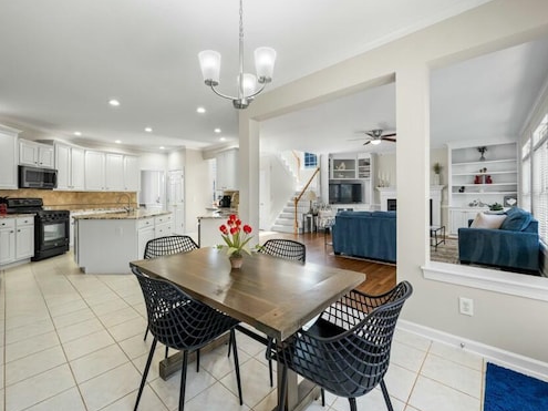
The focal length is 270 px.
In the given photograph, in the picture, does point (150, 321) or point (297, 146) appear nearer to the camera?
point (150, 321)

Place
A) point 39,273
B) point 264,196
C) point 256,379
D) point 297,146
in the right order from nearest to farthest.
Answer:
1. point 256,379
2. point 39,273
3. point 297,146
4. point 264,196

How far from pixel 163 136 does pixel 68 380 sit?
209 inches

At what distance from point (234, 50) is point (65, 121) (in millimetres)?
4249

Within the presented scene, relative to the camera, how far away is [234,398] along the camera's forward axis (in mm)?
1662

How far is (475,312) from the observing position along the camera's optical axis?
6.80 feet

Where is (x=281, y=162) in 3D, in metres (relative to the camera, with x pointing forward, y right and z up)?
(9.58, 0.25, 1.55)

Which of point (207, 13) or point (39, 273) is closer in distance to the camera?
point (207, 13)

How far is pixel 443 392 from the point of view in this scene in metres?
1.74

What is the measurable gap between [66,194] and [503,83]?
8.21 metres

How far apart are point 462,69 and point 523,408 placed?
3137mm

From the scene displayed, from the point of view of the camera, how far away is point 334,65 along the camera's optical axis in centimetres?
274

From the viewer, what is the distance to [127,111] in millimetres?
4374

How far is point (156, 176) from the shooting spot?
791cm

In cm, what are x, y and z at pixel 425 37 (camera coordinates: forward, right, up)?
(218, 122, 136)

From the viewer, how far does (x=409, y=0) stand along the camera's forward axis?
1953 mm

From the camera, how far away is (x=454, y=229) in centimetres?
763

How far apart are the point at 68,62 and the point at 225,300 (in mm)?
3151

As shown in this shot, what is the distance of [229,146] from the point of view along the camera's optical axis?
707 centimetres

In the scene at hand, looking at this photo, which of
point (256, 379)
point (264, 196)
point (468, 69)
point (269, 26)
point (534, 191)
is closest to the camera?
point (256, 379)

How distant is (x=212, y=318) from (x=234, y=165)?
496 centimetres

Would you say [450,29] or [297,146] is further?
[297,146]

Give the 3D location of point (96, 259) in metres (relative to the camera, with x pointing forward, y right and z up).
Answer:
(4.06, -2.71, -0.82)
